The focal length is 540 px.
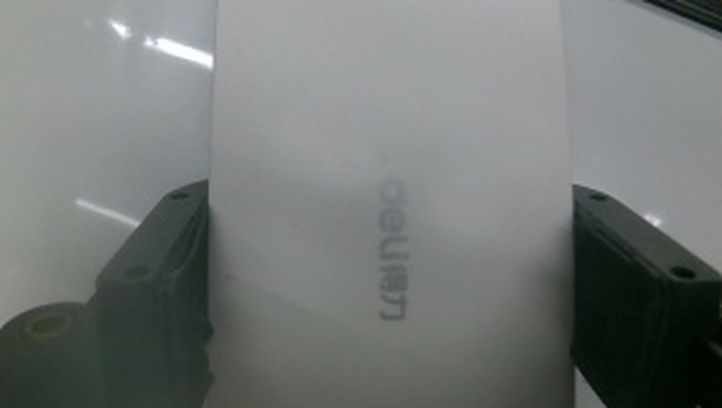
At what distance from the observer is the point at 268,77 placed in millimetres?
89

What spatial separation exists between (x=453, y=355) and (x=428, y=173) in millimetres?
29

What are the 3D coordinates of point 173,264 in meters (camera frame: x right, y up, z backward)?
(-0.026, -0.008, -0.073)

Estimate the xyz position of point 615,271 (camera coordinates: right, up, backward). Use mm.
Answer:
(36, -10, -79)

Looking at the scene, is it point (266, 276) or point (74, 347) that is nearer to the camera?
point (74, 347)

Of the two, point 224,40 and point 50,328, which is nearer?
point 50,328

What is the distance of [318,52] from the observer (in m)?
0.089

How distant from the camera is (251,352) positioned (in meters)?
0.087

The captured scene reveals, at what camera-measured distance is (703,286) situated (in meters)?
0.070

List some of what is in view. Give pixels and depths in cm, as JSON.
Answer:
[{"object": "eraser", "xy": [391, 185], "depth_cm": 8.8}]

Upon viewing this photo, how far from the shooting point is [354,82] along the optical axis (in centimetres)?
8.9

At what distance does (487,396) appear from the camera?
88 mm

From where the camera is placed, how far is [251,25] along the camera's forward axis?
0.293 ft

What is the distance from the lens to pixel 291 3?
90mm

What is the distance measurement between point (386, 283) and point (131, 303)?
39mm

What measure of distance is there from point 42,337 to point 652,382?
0.077 meters
